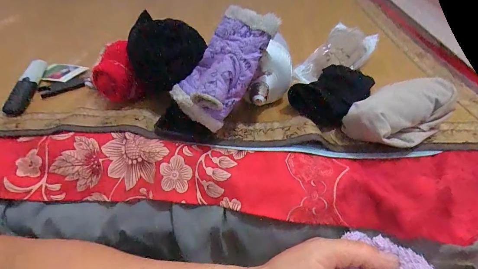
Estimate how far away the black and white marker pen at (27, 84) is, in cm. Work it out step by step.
Edge pixels: (40, 59), (9, 116)
True span parallel to the image plane: about 10.9 cm
Span in pixels = sqrt((40 - 9)^2 + (116 - 59)^2) = 65 px
Focal length: about 260 px
Distance from the camera = focal length * true span / span in pixels = 260 * 10.9 / 65 = 43.6 cm
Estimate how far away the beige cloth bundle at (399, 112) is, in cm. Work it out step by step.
Edge pixels: (346, 114), (451, 113)
True span parallel to the image plane: about 13.2 cm
Span in pixels = sqrt((451 - 346)^2 + (114 - 113)^2) = 105 px
Distance from the camera = focal length * true span / span in pixels = 260 * 13.2 / 105 = 32.7 cm
